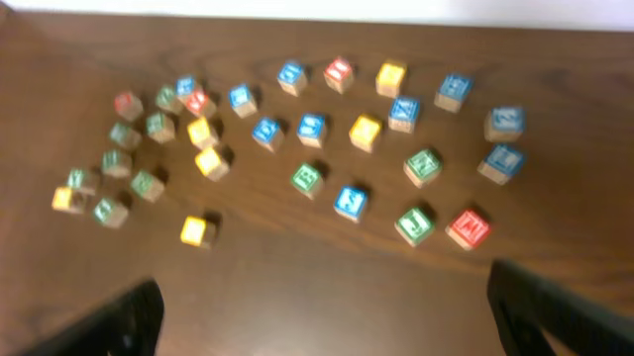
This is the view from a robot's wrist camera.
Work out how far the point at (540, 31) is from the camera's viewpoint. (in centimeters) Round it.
44
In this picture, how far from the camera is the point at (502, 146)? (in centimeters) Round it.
37
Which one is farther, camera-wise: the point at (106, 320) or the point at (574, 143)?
point at (574, 143)
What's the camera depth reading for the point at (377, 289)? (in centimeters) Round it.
38
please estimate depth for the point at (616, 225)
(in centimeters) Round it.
35
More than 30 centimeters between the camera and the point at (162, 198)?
yes
